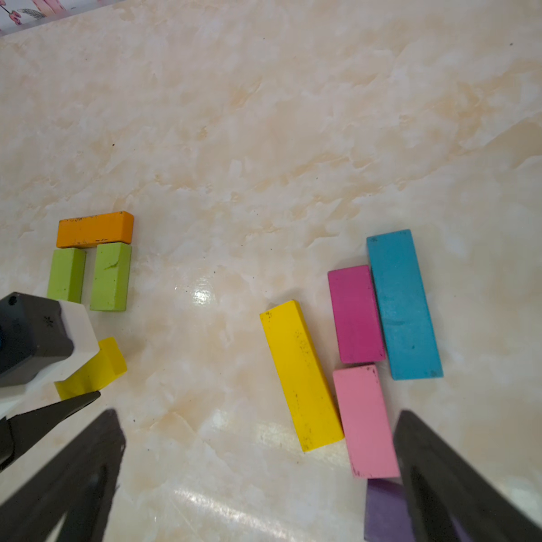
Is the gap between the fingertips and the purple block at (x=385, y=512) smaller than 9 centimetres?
Nope

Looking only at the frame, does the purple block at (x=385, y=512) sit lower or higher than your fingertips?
Lower

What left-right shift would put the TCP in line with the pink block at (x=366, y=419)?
Right 6.5 centimetres

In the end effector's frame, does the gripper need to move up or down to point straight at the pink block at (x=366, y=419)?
Down

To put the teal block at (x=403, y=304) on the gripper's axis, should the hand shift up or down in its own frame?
Down

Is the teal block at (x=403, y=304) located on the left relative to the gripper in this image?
Nope

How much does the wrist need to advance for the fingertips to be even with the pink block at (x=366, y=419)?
7.0 centimetres

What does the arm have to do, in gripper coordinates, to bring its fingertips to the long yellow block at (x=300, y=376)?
Right 2.5 centimetres / down 7.5 centimetres / forward 9.6 centimetres

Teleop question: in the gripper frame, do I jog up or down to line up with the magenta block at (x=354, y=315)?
Down

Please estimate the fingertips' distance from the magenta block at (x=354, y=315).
13.3 centimetres

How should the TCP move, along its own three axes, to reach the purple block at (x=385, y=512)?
Right 7.2 centimetres / down 11.9 centimetres / forward 3.8 centimetres

